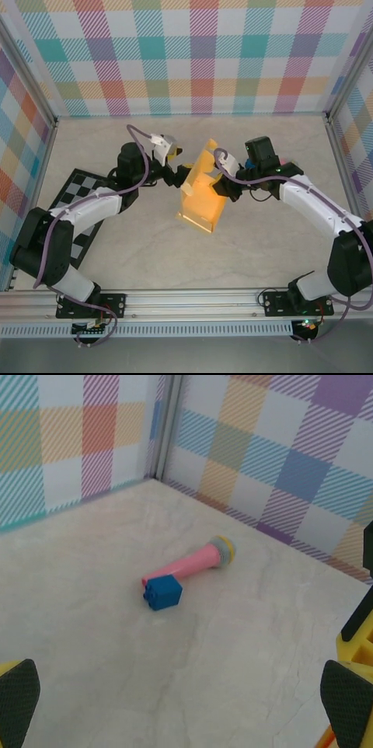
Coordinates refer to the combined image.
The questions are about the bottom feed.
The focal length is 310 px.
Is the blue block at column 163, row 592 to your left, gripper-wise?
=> yes
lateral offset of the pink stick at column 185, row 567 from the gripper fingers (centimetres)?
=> right 1.2 cm
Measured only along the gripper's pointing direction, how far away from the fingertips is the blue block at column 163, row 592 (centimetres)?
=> roughly 27.2 cm
